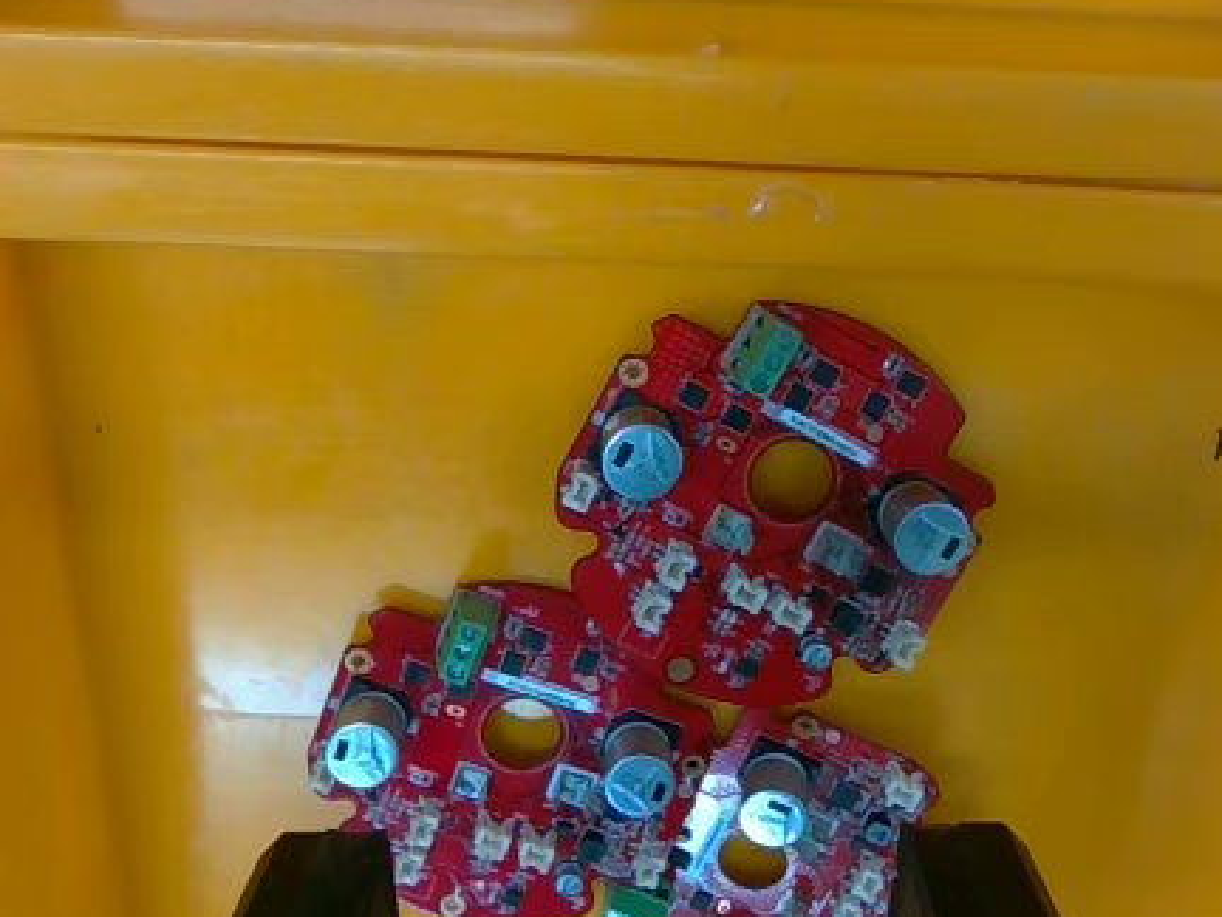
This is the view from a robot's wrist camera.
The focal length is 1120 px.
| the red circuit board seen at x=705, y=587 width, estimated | 8.9 centimetres |
